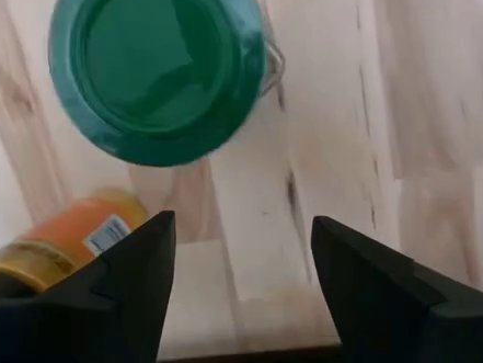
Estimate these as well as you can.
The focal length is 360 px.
In the gripper's camera frame, the direction toward the orange labelled bottle at pixel (59,253) is down.
Relative to the end effector, the orange labelled bottle at pixel (59,253) falls on the left.
The orange labelled bottle at pixel (59,253) lies ahead of the gripper tips, along the gripper axis, by 14 millimetres.
